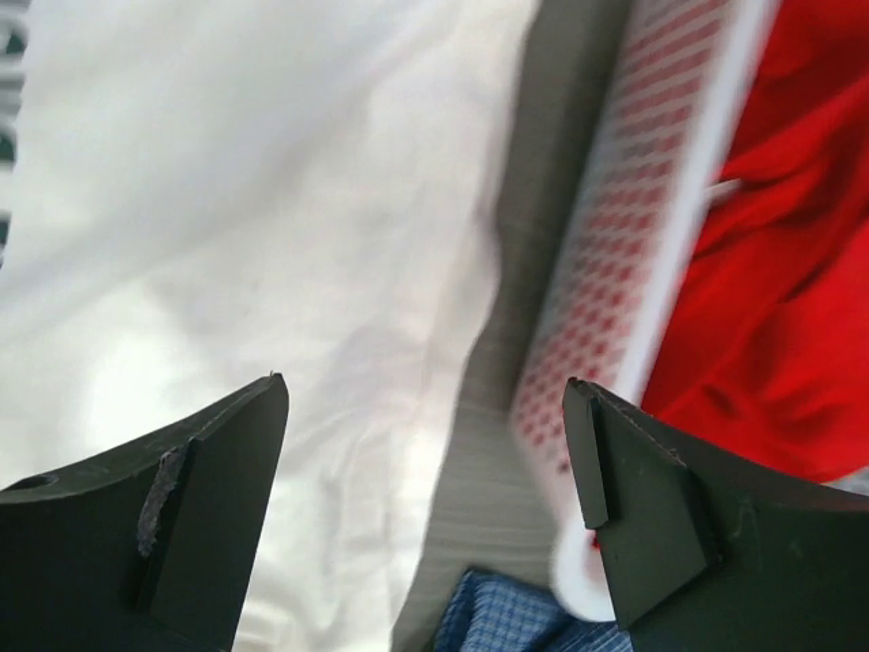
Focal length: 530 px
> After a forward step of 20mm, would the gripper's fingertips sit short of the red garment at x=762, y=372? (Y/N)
Y
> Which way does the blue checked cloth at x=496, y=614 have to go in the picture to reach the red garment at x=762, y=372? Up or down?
up
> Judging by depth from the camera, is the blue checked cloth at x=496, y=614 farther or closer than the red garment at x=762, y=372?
farther
